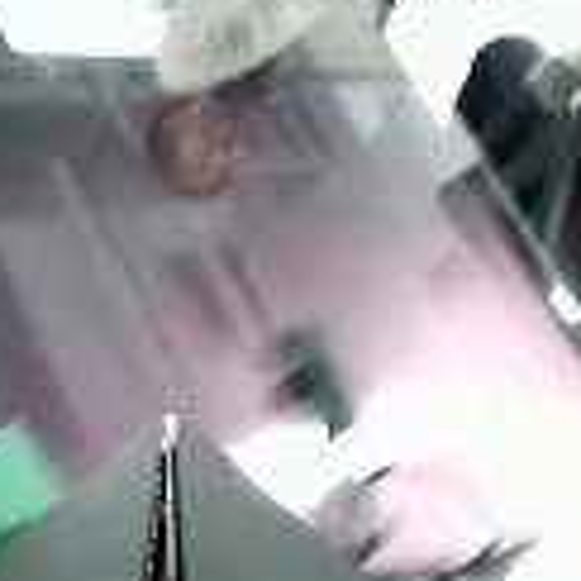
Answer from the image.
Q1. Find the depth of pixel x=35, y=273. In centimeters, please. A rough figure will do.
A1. About 84 cm from the camera.

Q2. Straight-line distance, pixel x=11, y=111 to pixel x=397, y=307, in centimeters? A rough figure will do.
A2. About 43 cm.

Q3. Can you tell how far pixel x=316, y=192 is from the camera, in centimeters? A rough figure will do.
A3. Around 115 cm.

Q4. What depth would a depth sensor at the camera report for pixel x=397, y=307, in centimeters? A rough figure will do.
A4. It's 114 cm away.

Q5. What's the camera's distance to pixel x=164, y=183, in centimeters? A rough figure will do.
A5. Estimated at 100 cm.

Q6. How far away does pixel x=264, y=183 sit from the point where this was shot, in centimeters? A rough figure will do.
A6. Close to 110 cm.

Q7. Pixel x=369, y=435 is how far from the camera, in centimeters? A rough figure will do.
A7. Pixel x=369, y=435 sits about 100 cm away.

